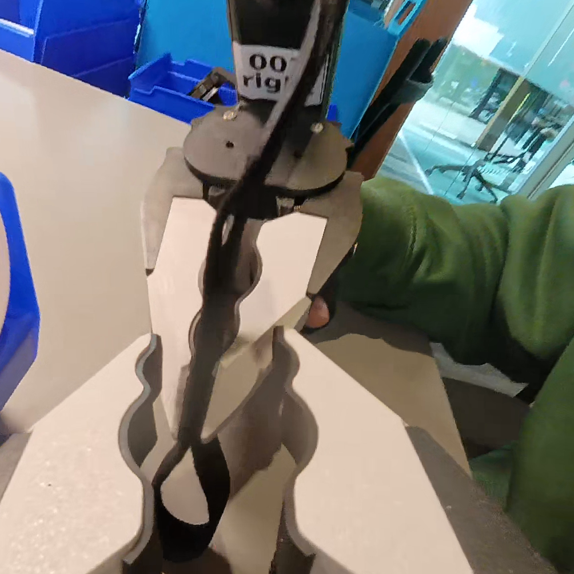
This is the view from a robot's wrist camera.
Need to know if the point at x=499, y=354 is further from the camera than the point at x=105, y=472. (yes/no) Yes.
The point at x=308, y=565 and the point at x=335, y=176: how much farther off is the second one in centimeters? 15 cm.
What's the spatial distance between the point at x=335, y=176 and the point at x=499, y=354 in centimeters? 28 cm.
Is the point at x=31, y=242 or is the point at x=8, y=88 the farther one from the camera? The point at x=8, y=88.
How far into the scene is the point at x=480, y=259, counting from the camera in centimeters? 39 cm.
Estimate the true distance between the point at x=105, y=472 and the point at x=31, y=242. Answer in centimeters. 26 cm.
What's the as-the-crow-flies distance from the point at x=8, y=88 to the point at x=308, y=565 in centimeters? 54 cm.
